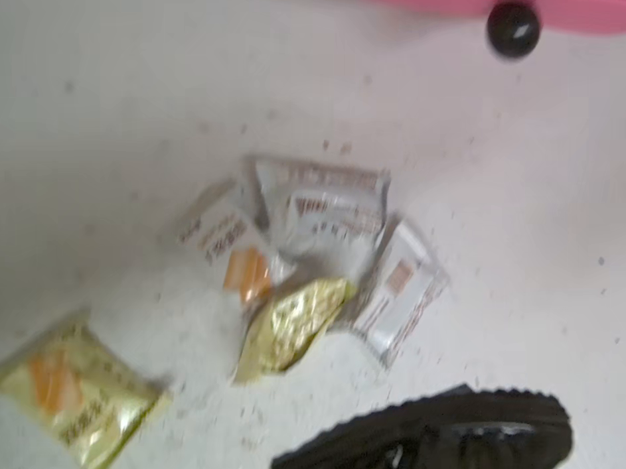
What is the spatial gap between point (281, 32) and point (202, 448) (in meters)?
0.26

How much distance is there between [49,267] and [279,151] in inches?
5.58

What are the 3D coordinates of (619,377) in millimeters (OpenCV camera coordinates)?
(227, 103, 290)

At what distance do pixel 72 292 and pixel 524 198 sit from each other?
0.976ft

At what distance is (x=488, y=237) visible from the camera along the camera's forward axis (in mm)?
309

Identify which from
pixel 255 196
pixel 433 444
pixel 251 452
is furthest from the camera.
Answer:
pixel 255 196

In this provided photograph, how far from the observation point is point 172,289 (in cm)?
30.3

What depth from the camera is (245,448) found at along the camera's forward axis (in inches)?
11.26

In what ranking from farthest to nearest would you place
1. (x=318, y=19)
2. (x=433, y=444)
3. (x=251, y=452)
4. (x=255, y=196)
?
(x=318, y=19)
(x=255, y=196)
(x=251, y=452)
(x=433, y=444)

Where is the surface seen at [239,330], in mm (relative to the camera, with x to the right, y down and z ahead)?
(-41, 55, 299)

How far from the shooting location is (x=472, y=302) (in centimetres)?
30.1

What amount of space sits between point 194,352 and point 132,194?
3.88 inches

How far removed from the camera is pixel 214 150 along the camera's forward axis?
0.32 meters

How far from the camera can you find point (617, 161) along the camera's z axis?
322 mm

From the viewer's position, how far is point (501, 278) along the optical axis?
0.30 m

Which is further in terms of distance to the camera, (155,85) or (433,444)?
(155,85)

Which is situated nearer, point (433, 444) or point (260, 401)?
point (433, 444)

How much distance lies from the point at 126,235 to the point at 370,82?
18.5 centimetres

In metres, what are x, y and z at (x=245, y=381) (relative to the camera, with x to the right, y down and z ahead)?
(-0.033, 0.076, 0.270)

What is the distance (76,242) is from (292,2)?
8.12 inches

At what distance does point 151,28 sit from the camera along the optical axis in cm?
33.5

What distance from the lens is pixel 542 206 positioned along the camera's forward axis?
1.030 ft
